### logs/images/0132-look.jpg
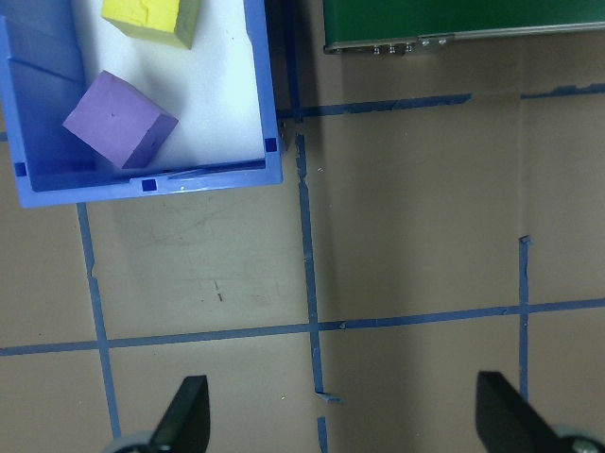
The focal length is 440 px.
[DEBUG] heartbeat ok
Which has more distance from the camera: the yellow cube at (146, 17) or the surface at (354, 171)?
the surface at (354, 171)
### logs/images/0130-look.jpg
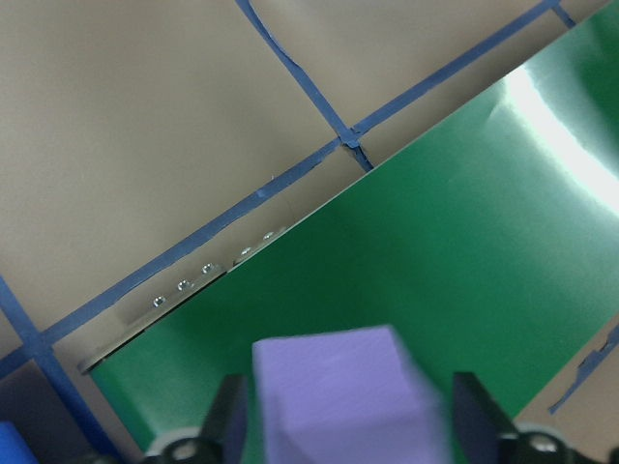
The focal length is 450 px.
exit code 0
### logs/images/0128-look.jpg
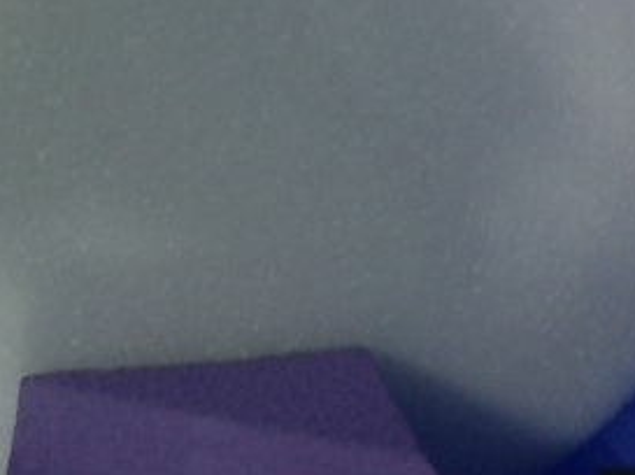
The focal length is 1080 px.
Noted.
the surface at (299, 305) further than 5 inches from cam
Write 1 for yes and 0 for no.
1
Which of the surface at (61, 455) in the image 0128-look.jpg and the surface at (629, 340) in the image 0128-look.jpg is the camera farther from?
the surface at (629, 340) in the image 0128-look.jpg
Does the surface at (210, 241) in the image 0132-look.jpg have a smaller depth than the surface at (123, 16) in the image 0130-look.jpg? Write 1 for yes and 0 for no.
0
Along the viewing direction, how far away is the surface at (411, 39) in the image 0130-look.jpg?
14.1 inches
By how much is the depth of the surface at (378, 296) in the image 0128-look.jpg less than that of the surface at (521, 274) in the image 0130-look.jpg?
2.3 inches
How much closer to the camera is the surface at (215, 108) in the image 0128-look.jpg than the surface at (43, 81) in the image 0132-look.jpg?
7.1 inches
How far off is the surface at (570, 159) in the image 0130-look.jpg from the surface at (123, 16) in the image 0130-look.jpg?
12.6 inches
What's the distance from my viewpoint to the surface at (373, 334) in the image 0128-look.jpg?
7.7 inches
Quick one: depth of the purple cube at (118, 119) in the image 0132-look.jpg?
14.4 inches
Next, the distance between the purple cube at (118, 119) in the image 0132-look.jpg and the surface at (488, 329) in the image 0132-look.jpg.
17.3 inches
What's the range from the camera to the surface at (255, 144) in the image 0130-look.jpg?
12.5 inches
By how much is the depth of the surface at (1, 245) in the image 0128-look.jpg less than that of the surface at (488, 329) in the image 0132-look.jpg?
12.6 inches
